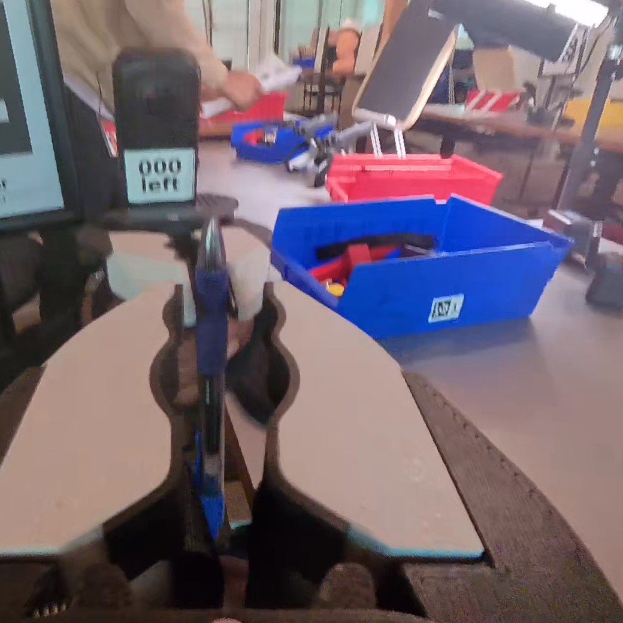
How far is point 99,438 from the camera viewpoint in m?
0.073

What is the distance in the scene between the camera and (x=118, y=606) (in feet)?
0.173

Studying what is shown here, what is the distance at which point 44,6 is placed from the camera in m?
0.479

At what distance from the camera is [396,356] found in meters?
0.552

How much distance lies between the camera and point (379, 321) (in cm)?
56.2

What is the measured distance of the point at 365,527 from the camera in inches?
2.69

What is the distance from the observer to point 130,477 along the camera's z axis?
6.8cm

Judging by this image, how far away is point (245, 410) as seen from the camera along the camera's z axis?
17.43 inches
